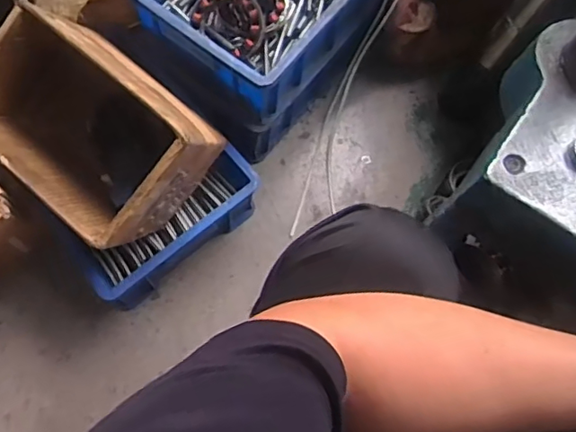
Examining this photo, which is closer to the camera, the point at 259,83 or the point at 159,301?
the point at 259,83

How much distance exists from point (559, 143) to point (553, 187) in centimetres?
5.1

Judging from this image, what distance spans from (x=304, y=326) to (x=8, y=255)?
751mm

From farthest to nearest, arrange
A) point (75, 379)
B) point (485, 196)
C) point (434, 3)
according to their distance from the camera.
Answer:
1. point (434, 3)
2. point (75, 379)
3. point (485, 196)

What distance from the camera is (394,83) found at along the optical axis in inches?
44.41

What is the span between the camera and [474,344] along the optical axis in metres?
0.401

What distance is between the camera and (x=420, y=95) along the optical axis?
1131 millimetres

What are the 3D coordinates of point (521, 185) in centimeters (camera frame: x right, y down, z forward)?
(23.4, -3.3, 57.6)

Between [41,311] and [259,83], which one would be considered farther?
[41,311]

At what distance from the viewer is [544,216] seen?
57.1cm

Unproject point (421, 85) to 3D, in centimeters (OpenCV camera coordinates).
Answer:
(27.1, -26.8, 112.6)

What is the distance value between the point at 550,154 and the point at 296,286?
29.6 centimetres

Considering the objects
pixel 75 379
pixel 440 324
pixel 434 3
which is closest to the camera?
pixel 440 324

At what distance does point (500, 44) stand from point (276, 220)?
0.487 m

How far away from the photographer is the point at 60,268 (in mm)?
942

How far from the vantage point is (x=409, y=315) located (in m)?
0.404

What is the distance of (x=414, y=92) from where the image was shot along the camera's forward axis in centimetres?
113.2

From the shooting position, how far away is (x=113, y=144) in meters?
0.877

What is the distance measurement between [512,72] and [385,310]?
1.377ft

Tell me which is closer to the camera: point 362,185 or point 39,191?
point 39,191

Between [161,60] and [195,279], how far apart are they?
1.294 feet

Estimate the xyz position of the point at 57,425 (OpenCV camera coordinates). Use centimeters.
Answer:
(-37.2, 33.4, 90.0)

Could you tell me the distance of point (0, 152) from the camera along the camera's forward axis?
0.724m
